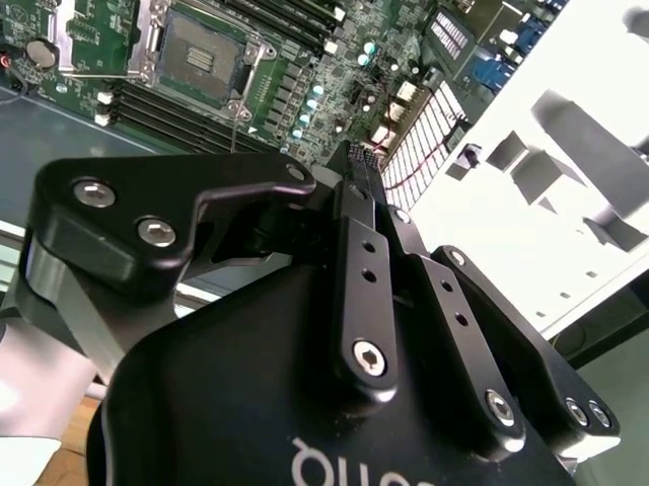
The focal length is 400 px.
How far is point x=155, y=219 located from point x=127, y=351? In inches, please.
1.0 in
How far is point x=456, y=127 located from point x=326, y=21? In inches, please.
5.7 in
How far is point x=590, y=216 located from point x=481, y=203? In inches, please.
4.4 in
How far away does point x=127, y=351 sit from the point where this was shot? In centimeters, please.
6.6 cm
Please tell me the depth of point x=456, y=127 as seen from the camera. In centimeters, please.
20.1 cm
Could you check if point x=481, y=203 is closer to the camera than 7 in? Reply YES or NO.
NO
